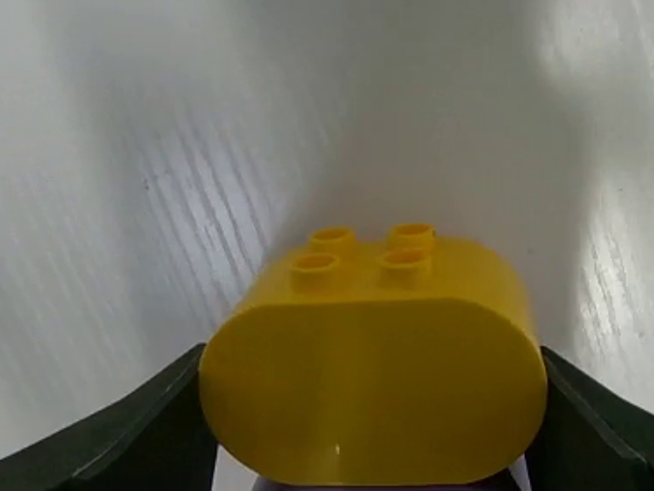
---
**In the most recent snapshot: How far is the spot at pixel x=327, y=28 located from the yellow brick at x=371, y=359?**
2.8 inches

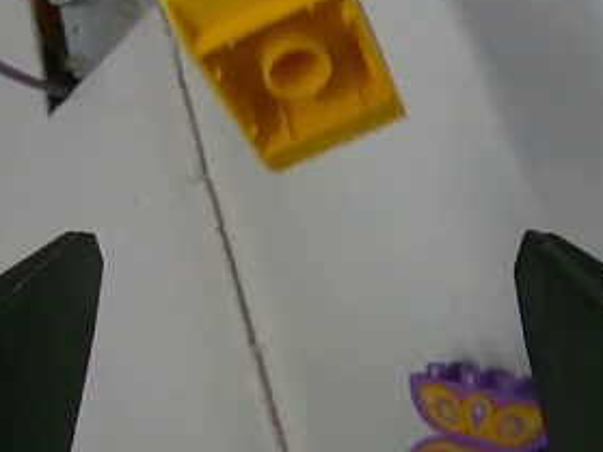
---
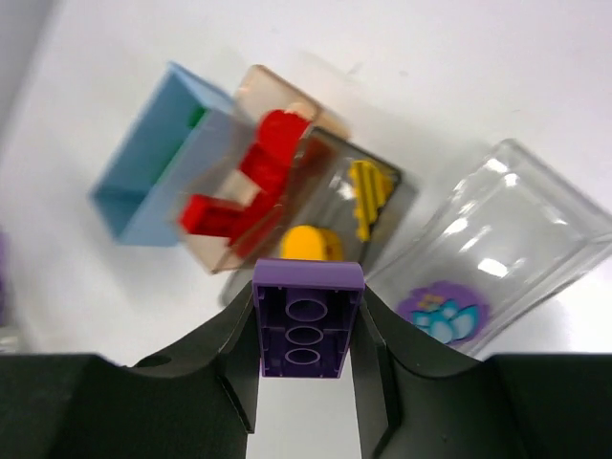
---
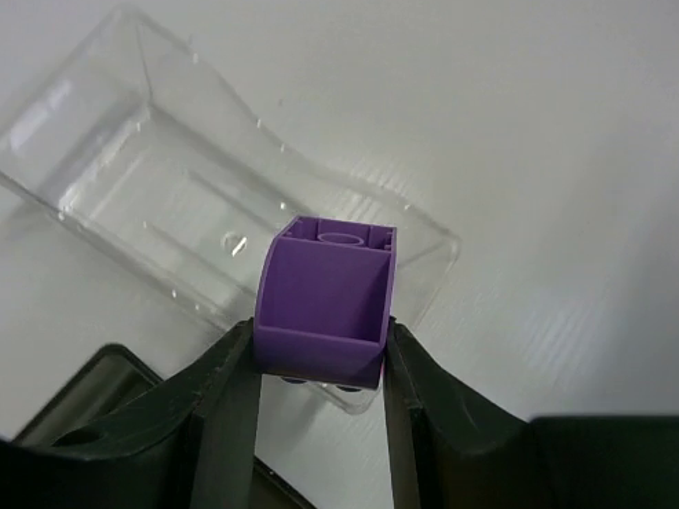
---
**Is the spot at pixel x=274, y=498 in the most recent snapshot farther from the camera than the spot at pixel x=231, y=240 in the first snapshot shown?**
yes

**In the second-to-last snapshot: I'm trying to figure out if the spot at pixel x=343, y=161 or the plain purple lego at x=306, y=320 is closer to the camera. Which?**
the plain purple lego at x=306, y=320

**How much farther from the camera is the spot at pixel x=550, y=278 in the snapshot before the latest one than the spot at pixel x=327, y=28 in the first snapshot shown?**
4.2 inches

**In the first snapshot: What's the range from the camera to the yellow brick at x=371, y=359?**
4.4 inches

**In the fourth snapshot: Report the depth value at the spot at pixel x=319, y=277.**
5.3 inches

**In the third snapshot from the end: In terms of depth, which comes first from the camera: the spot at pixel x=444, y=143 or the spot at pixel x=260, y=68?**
the spot at pixel x=260, y=68

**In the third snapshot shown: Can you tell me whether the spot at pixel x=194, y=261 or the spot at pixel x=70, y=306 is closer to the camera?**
the spot at pixel x=194, y=261

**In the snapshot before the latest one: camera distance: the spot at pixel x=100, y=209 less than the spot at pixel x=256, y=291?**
no

